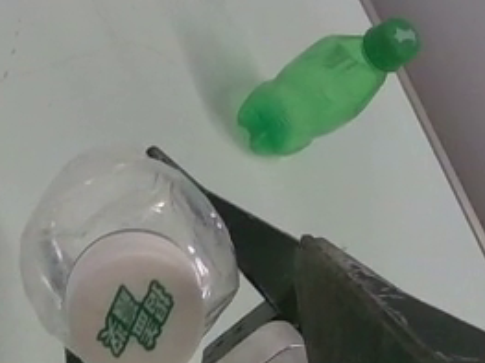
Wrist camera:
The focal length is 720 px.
Which direction, right or left, gets the green cap seen at (x=391, y=43) over to the white cap seen at (x=133, y=314)?
Answer: Left.
Please say whether the green cap seen at (x=391, y=43) is narrow enough for gripper fingers that open to 7.9 centimetres.
Answer: Yes.
Relative to the photo, should the green cap seen at (x=391, y=43) be pushed down or up so it arrives at the white cap seen at (x=133, y=314)?
Answer: Down.
The white cap seen at (x=133, y=314) doesn't move, so does the green cap seen at (x=391, y=43) have to travel farther from the camera or closer to the camera to get to it?
Answer: Closer.
